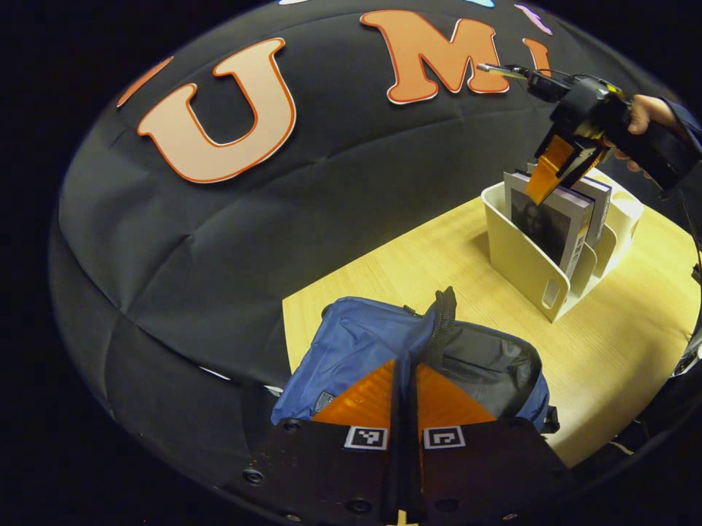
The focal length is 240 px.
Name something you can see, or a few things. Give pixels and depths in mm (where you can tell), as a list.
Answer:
- open schoolbag (360,342): 363 mm
- bookshelf (529,259): 305 mm
- counter (608,342)

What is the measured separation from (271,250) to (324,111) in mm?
375

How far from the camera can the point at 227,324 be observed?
1.913 ft

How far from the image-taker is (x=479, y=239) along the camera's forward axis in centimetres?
52.4

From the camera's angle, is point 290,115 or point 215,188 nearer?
point 290,115

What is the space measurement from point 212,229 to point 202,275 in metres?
0.142

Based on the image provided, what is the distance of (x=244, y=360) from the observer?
599 mm

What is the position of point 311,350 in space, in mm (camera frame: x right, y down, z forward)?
(-74, 168, 374)

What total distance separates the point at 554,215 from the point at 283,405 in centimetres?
53.7

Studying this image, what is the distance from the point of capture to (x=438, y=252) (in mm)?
558

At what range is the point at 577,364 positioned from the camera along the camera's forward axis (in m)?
0.216

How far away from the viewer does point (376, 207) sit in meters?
0.561

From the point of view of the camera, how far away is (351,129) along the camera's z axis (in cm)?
39.3

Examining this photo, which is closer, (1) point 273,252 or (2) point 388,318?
(2) point 388,318

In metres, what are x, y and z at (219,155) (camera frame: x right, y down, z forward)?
(-0.268, -0.230, 0.356)

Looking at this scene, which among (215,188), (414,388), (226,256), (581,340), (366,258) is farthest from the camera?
(366,258)

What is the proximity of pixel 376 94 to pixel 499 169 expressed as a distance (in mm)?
466

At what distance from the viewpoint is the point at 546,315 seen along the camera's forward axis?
0.311m
